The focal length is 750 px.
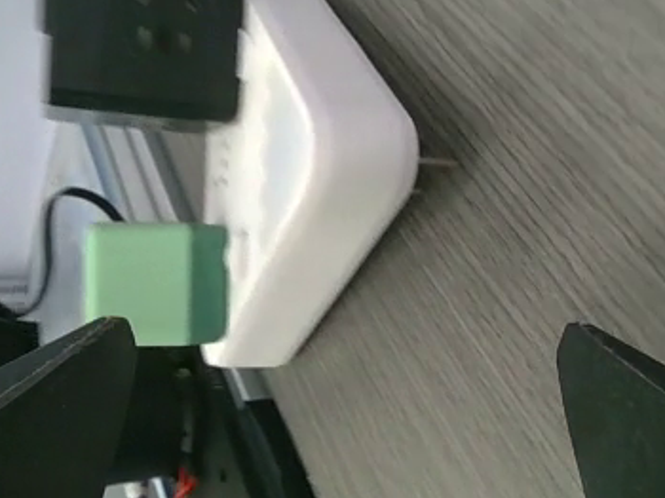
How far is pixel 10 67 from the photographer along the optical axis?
0.53 metres

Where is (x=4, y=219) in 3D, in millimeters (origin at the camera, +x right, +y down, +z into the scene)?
(-272, -24, 623)

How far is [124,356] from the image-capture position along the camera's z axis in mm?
150

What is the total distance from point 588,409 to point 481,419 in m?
0.08

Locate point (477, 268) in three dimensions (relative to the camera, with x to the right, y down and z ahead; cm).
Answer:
(4.1, 0.6, 20.8)

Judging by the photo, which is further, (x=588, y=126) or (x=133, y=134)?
(x=133, y=134)

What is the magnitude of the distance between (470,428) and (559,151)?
82 millimetres

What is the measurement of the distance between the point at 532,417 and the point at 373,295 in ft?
0.25

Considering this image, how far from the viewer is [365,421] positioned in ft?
0.83

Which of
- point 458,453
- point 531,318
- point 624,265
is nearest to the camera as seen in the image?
point 624,265

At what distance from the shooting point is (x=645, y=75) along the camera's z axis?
16.3cm

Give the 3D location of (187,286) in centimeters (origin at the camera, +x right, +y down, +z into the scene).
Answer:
(-4.9, 1.2, 25.1)

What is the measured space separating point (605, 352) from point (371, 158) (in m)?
0.09

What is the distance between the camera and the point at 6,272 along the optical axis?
2.182ft

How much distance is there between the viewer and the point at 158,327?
24.9cm

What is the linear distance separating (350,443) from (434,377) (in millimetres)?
53

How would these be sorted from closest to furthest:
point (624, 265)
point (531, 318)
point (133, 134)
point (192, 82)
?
point (624, 265) → point (531, 318) → point (192, 82) → point (133, 134)

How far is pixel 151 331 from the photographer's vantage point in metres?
0.25

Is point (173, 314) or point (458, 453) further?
point (173, 314)

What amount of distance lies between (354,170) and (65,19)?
0.10m

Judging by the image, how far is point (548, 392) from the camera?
0.19m

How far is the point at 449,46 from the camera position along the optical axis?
217 millimetres
